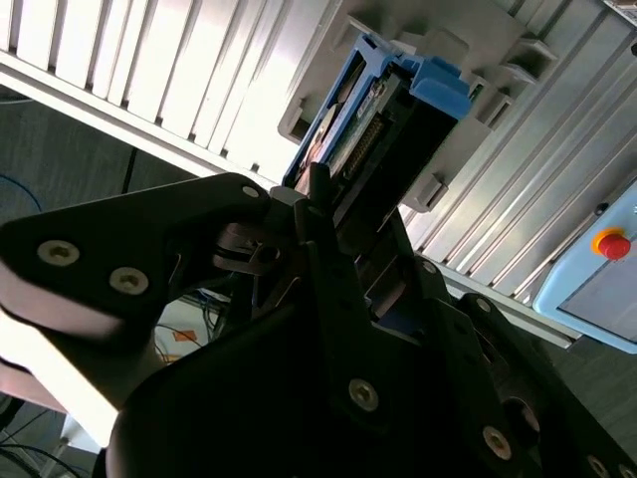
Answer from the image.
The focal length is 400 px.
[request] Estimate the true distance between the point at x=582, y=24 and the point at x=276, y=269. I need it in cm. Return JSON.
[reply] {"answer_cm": 44.3}
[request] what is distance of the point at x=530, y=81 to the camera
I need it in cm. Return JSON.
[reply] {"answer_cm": 37.1}
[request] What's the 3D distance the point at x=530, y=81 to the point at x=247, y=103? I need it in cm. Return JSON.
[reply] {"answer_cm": 28.7}
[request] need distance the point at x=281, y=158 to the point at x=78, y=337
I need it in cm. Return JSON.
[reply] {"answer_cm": 41.0}
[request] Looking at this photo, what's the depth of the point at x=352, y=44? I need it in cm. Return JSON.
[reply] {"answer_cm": 38.7}
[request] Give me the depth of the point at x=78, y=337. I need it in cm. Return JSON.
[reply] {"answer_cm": 6.8}
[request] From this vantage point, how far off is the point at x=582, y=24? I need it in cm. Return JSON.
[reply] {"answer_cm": 38.5}
